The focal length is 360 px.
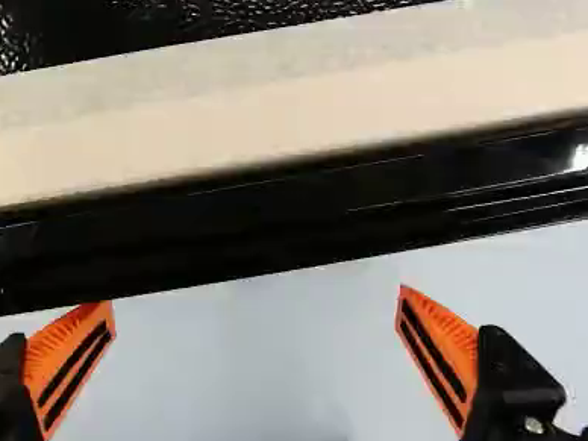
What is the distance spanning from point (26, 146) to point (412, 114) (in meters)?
0.143

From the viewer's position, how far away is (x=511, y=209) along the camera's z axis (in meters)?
0.155

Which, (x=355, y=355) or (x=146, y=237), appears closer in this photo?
(x=146, y=237)

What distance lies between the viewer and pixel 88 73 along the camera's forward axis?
0.130m

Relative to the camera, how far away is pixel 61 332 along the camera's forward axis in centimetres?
13.2

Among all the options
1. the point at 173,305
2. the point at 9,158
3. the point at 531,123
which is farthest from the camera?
the point at 173,305

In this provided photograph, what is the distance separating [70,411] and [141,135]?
981 mm

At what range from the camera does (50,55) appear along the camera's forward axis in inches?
5.11

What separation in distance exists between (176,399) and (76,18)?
0.906 metres

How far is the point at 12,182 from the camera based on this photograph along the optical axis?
0.398ft

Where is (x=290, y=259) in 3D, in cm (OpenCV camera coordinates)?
(-0.2, 1.6, 14.6)

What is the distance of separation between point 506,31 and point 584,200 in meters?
0.074

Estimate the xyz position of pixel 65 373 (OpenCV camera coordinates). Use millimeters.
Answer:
(-87, 59, 129)

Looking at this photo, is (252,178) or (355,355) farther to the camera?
(355,355)

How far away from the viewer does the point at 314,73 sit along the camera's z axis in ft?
0.449

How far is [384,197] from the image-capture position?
0.140 metres

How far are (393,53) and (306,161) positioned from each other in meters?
0.052

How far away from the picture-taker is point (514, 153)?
14.6cm

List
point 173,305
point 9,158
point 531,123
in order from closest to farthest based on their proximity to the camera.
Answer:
point 9,158 < point 531,123 < point 173,305

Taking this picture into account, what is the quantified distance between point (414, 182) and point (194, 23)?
0.344 feet

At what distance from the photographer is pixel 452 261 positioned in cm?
97.2

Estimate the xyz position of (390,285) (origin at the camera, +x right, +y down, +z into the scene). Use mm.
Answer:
(238, 165, 941)

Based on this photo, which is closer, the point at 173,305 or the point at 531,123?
the point at 531,123
